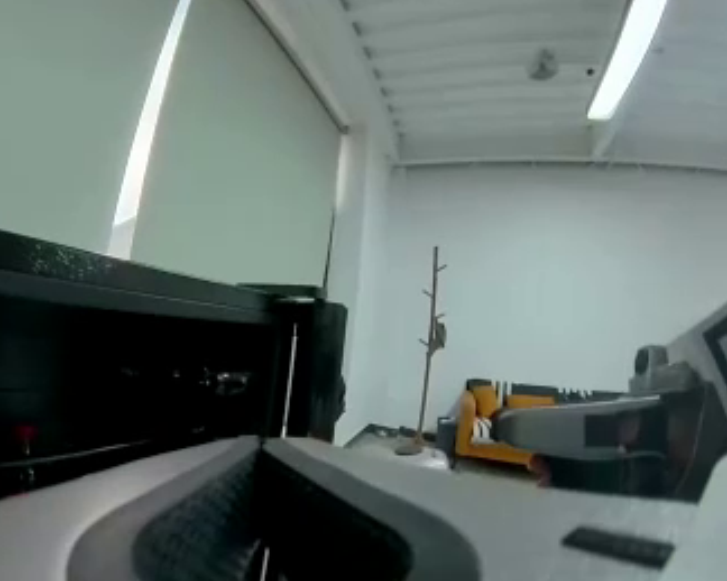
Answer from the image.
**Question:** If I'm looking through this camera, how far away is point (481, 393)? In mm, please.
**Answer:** 3038 mm

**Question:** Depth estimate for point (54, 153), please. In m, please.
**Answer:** 0.607 m

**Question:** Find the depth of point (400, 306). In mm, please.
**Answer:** 3556 mm

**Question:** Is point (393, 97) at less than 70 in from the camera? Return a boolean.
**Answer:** false

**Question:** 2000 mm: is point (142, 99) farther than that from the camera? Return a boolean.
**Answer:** false

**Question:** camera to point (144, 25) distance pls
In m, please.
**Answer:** 0.813 m

